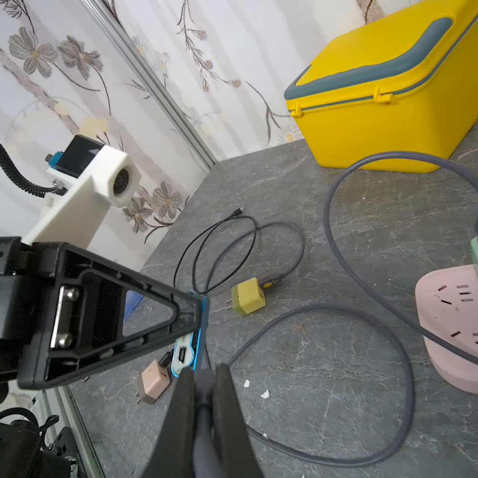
I'm curious how wide the yellow charger cube near (249, 301) is.
(1) 4.8 centimeters
(2) 6.8 centimeters
(1)
What's the distance to the yellow charger cube near (249, 301) from the camera position?
(1) 39.2 centimeters
(2) 56.2 centimeters
(3) 80.6 centimeters
(4) 27.3 centimeters
(1)
